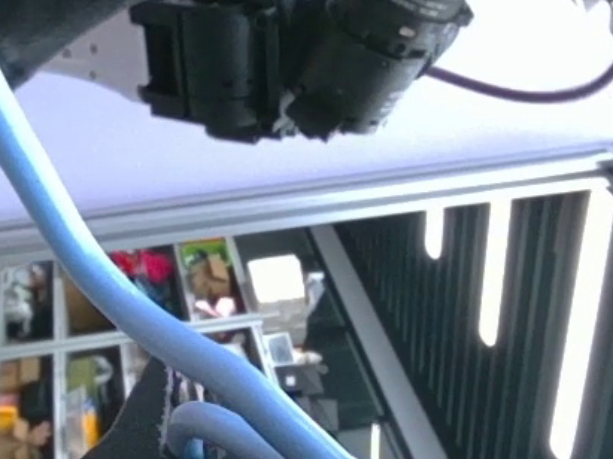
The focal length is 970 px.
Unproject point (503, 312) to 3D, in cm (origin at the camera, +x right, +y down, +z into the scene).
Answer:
(82.9, 35.8, 427.8)

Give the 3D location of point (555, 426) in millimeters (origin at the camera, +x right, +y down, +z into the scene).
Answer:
(962, 778, 3912)

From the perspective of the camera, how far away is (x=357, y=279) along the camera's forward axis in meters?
5.503

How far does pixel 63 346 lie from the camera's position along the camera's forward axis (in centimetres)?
540.5

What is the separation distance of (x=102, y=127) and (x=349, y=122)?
37.3 centimetres

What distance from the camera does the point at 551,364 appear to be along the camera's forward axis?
4.027 metres

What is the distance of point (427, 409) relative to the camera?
4996mm

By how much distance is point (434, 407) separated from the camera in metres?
4.913

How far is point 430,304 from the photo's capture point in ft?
16.354

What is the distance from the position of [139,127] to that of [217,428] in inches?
28.27

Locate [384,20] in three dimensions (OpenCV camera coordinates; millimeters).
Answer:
(33, -93, 441)

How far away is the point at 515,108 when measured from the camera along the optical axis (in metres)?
0.885

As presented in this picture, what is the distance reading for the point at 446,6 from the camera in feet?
1.425

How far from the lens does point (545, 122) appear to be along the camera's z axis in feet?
2.954

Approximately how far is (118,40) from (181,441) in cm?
42.8

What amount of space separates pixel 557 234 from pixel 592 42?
3.093m

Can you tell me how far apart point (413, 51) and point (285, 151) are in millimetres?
408
